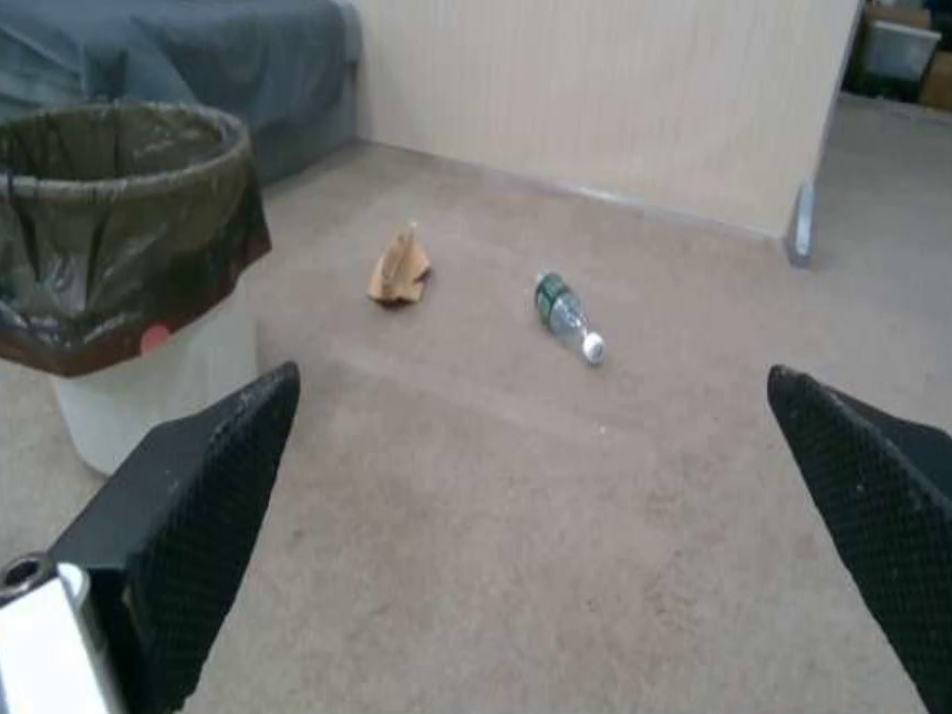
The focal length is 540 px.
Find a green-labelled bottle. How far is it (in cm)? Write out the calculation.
Pixel: (567, 316)
Edges: (539, 275), (593, 366)
Size in the image = sqrt((593 - 539)**2 + (366 - 275)**2) = 106 px
Physical size ~ 15.3 cm
Distance = focal length * physical size / size in the image = 540 * 15.3 / 106 = 77.9 cm
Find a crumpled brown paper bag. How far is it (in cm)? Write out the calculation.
Pixel: (400, 268)
Edges: (380, 257), (427, 274)
Size in the image = sqrt((427 - 380)**2 + (274 - 257)**2) = 50 px
Physical size ~ 8.4 cm
Distance = focal length * physical size / size in the image = 540 * 8.4 / 50 = 90.7 cm
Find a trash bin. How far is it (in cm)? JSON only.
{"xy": [120, 266], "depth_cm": 46.0}
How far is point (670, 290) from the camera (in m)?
1.01
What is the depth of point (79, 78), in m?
0.85
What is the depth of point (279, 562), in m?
0.49
